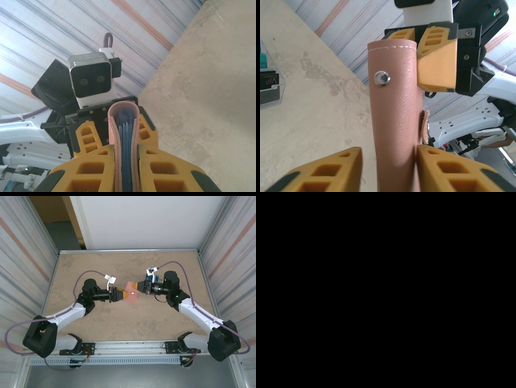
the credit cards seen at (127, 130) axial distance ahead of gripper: 0.8cm
